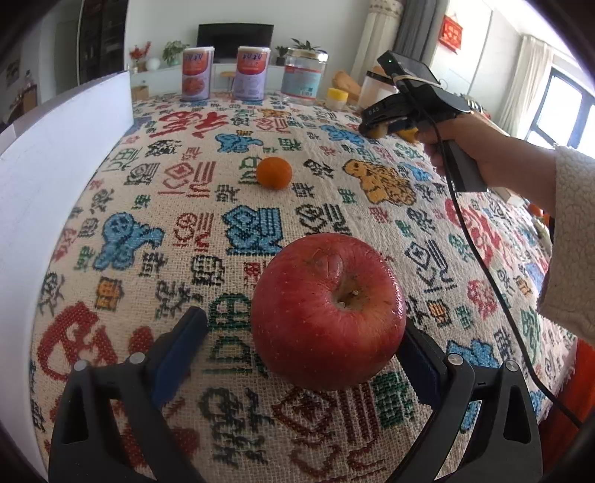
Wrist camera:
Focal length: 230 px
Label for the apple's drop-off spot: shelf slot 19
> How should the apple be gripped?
Close the fingers gently around both sides of the apple so it doesn't bruise or roll away.
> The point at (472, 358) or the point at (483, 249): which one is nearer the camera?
the point at (472, 358)
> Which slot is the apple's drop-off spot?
The apple goes in shelf slot 19.
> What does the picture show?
A gripper's black fingers reach around a red apple on a patterned tablecloth, with a hand holding a black device nearby.
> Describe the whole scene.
A table covered with a colorful patterned cloth holds fruit in the foreground and several canisters at the far end. On the right, a hand holds a black device with a cable. Behind the table are a dark screen, some plants and a bright window with curtains.
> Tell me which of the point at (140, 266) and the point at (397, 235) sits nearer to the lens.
the point at (140, 266)
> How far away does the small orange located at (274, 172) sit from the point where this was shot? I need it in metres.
approximately 0.185 m
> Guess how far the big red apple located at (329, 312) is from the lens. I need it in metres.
approximately 0.077 m
